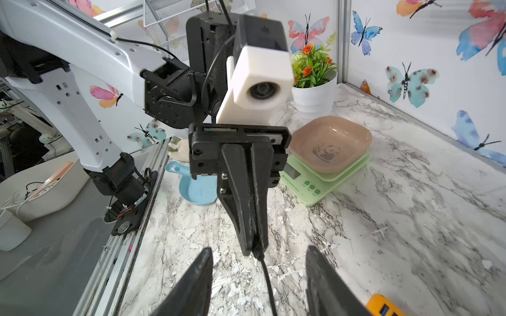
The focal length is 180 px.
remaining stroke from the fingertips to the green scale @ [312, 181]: 245 mm.
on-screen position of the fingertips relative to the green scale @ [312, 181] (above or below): Below.
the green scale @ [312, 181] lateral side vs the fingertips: Right.
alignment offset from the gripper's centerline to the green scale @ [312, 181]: 118 mm right; 117 mm down.
